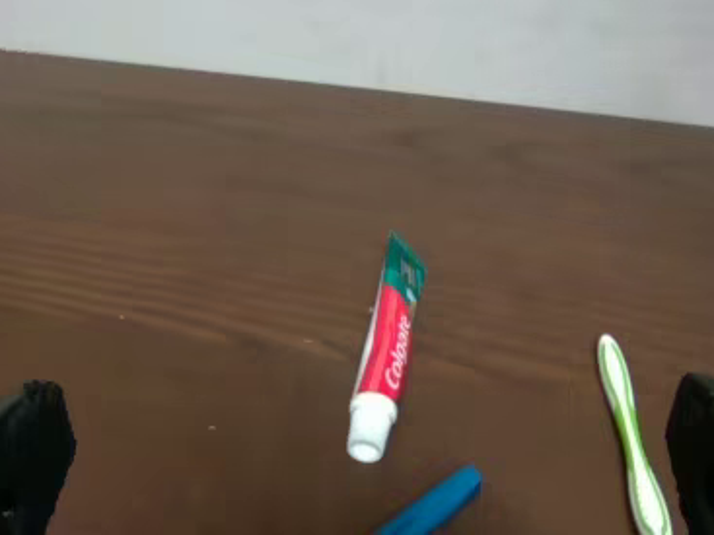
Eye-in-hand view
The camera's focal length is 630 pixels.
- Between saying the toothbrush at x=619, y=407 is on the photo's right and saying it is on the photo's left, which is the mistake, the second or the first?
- the second
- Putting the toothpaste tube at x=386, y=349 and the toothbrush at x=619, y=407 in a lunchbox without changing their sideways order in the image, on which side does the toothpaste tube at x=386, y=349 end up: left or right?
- left
